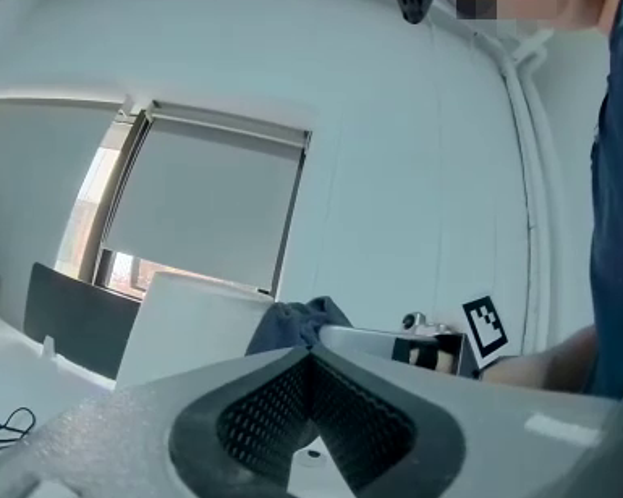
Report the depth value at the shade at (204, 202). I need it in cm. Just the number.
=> 87.3
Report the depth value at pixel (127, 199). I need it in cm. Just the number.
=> 84.0
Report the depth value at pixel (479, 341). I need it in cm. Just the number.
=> 18.3
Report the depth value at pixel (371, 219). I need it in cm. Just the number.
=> 79.0
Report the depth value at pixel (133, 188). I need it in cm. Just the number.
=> 84.8
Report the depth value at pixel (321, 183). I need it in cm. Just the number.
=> 77.6
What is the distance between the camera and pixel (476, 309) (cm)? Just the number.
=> 19.8
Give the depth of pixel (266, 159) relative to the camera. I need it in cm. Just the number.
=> 93.0
